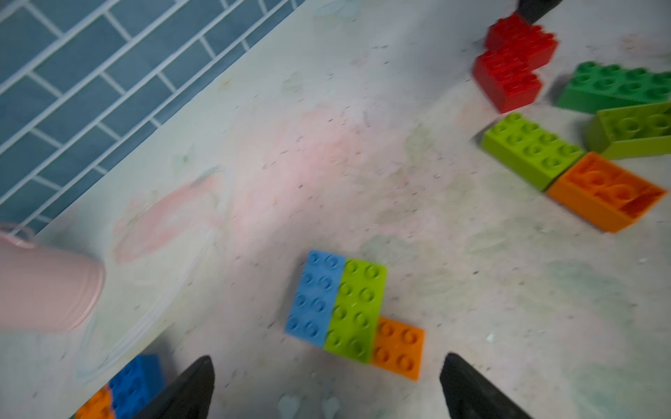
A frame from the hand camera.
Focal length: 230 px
Looking at the image, does the finished block at (525, 147) sit to the right of the end effector? Return JSON. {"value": true}
In the direction the fingers point, how far is the pink cup ahead of the jaws? Report lengths in mm. Return JSON. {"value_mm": 137}
To grab the orange brick at (399, 339), do I steer left or right? Return JSON. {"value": "right"}
Is the pink cup on the gripper's right or left side? Return JSON. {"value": "left"}
am i left of the lime brick at (352, 328)
Return JSON. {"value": true}
Along the viewing direction, how far away is the finished block at (525, 147)? Report lengths in mm. Return JSON. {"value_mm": 194}
